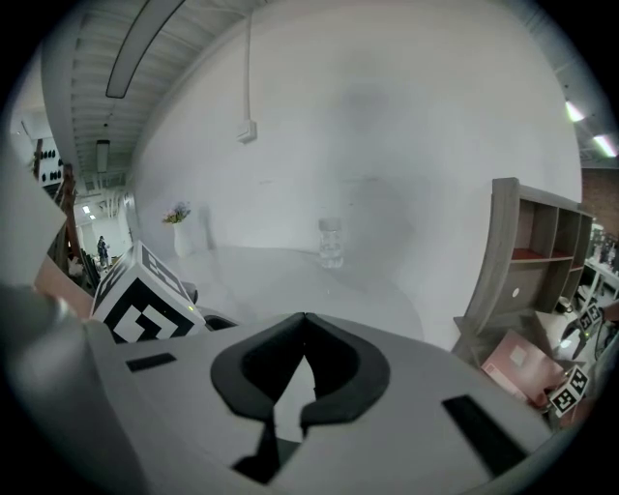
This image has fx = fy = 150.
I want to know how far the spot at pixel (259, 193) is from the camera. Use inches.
Looks like 25.8in.
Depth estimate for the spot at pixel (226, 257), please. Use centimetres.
63.7cm, roughly.
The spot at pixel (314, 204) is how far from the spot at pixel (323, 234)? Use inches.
I get 8.3in.
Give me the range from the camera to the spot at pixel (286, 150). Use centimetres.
55.3cm or so.
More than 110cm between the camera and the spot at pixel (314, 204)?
No
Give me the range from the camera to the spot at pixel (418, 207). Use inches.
The spot at pixel (418, 207) sits about 17.3in away.
